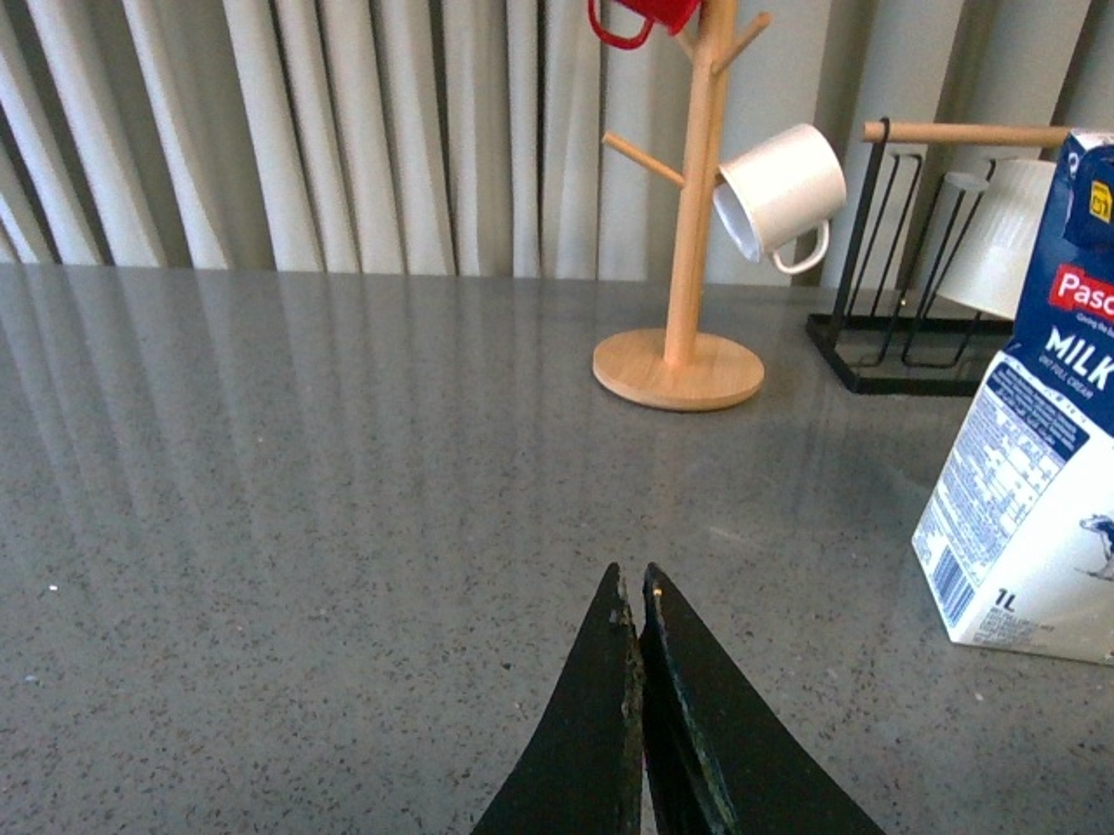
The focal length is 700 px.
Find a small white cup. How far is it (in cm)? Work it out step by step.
Pixel: (782, 193)
Edge pixels: (729, 235), (843, 175)
Size in pixels = sqrt((843 - 729)**2 + (235 - 175)**2) = 129 px
Real size ~ 8.8 cm
Distance from the camera = focal length * real size / size in pixels = 700 * 8.8 / 129 = 47.8 cm
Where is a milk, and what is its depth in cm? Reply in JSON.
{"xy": [1031, 505], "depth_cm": 26.1}
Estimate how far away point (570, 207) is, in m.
0.686
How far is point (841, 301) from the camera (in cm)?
55.6
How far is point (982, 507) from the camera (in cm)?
29.0
